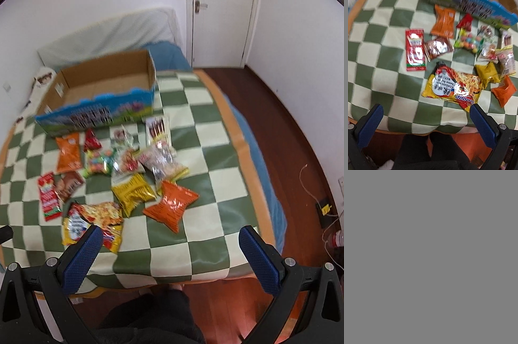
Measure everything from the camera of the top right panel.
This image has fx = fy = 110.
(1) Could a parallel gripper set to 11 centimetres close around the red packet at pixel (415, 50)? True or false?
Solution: True
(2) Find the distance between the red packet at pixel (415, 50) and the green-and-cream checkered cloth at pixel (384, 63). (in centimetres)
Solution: 9
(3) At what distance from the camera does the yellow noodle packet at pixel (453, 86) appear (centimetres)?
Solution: 28
